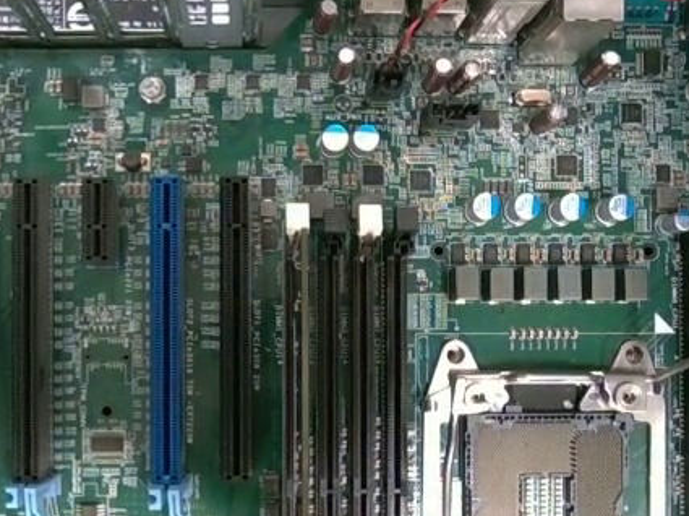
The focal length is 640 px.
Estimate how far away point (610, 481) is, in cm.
19.7
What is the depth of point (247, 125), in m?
0.20
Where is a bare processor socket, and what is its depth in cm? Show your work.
Position in the image: (545, 497)
Edges: (425, 492), (667, 492)
Size in the image = 667 - 425 = 242 px
Actual size ≈ 7.7 cm
Depth = focal length · actual size / size in the image = 640 · 7.7 / 242 = 20.4 cm
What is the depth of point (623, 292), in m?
0.19
